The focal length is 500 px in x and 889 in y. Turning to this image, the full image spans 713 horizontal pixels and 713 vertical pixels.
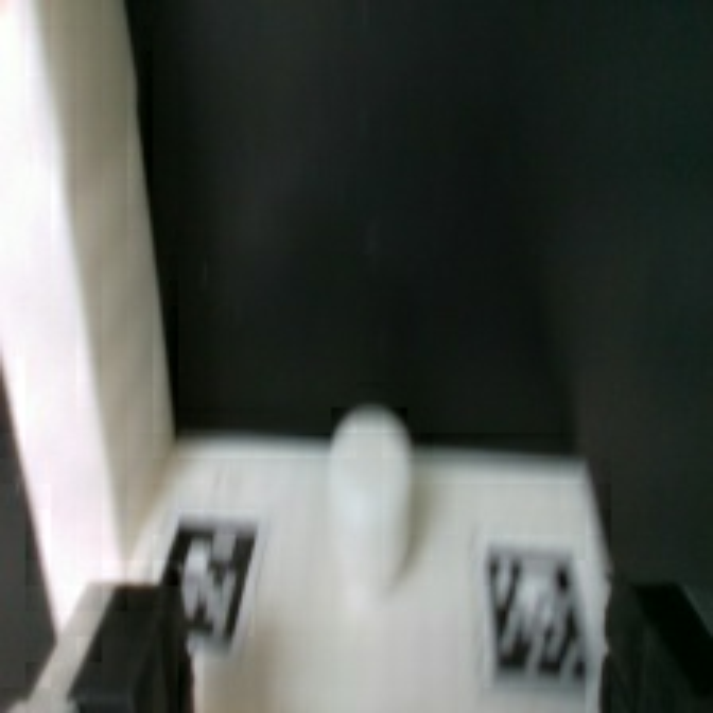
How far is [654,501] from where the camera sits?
0.139 m

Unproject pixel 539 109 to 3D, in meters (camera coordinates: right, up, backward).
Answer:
(0.040, 0.030, -0.113)

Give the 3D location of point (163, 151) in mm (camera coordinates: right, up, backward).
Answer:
(-48, 27, -121)

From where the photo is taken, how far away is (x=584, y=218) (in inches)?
4.69

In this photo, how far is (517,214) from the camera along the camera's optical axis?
0.120 m

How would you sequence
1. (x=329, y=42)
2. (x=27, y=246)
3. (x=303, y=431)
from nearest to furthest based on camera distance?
(x=27, y=246) → (x=329, y=42) → (x=303, y=431)

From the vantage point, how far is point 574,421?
13.4cm

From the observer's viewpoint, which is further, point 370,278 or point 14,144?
point 370,278

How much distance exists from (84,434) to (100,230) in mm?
27

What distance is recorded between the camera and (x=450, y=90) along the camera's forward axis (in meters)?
0.113

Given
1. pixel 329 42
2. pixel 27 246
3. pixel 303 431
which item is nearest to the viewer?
pixel 27 246

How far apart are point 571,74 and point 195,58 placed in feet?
0.275

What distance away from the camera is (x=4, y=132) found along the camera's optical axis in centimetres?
9.4

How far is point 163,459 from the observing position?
0.404 ft

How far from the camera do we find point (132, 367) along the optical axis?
0.403 feet

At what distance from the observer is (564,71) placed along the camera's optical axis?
0.363 ft

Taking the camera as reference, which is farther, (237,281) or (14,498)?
(14,498)

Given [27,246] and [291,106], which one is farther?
[291,106]

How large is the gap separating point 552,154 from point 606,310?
0.091ft

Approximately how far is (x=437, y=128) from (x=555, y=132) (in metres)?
0.026

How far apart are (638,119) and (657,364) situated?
0.037m

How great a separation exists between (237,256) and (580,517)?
0.088 metres

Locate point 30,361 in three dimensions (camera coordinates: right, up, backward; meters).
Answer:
(-0.061, -0.001, -0.092)
